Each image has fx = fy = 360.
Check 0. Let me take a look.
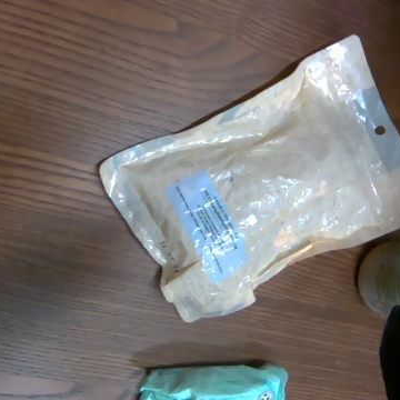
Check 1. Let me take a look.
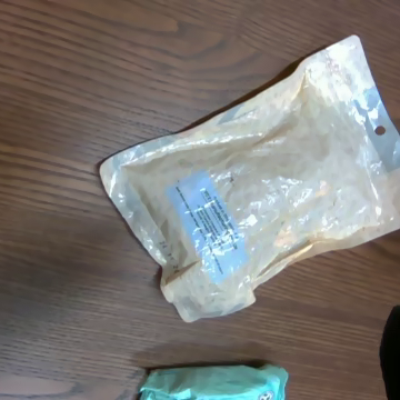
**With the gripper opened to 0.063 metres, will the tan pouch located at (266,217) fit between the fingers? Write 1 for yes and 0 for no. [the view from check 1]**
0

